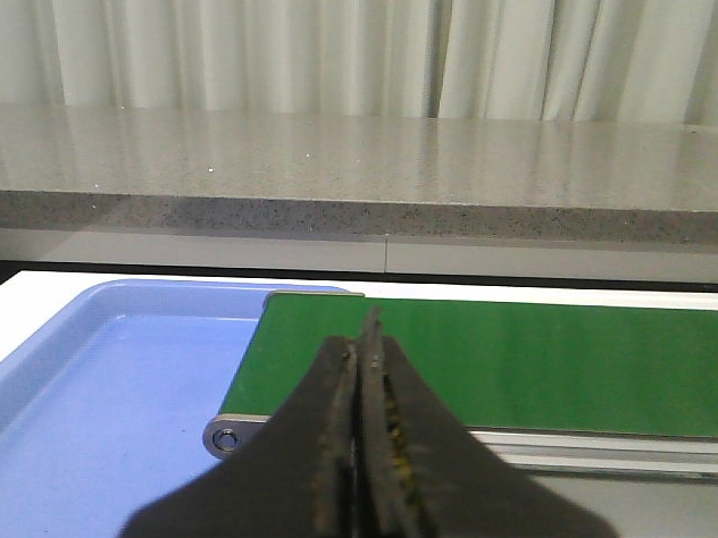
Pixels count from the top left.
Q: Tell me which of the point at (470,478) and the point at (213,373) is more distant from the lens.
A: the point at (213,373)
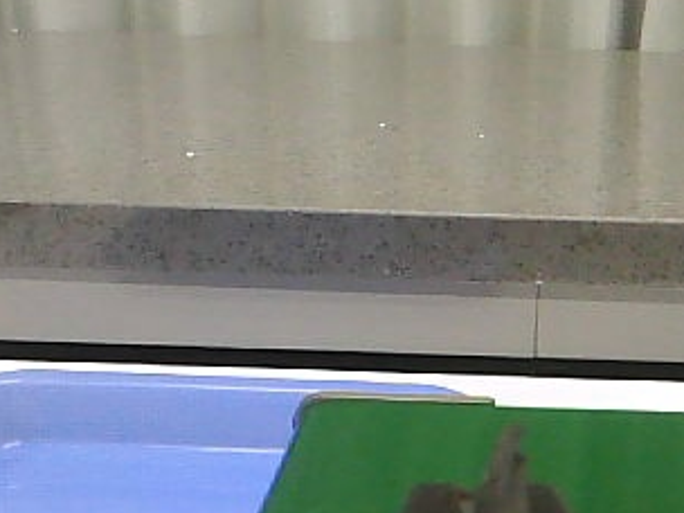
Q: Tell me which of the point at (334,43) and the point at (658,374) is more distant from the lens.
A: the point at (334,43)
